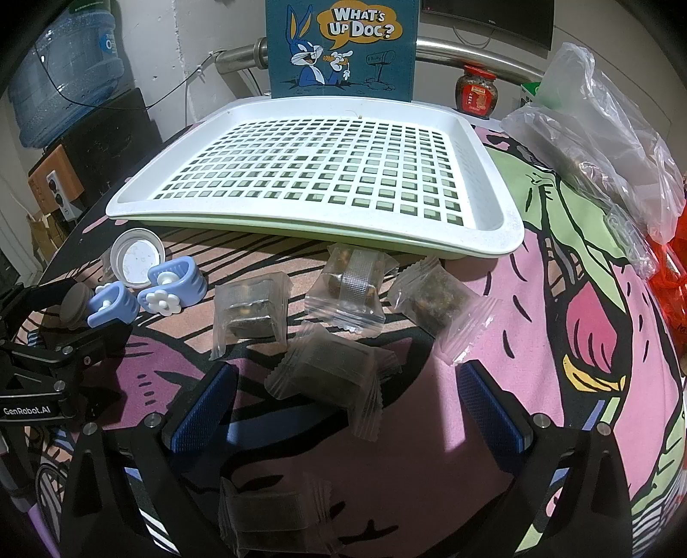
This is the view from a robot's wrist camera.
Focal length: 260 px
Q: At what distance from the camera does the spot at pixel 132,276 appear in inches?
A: Maybe 5.2 inches.
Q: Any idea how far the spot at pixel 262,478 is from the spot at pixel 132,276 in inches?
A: Roughly 5.7 inches.
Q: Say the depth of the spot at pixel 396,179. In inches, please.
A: It's 7.3 inches away.
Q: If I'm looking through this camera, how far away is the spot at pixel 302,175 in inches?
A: Maybe 7.6 inches.
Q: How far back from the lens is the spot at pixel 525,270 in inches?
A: Its depth is about 5.8 inches.
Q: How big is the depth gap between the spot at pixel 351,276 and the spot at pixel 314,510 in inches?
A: It's 1.8 inches deeper.
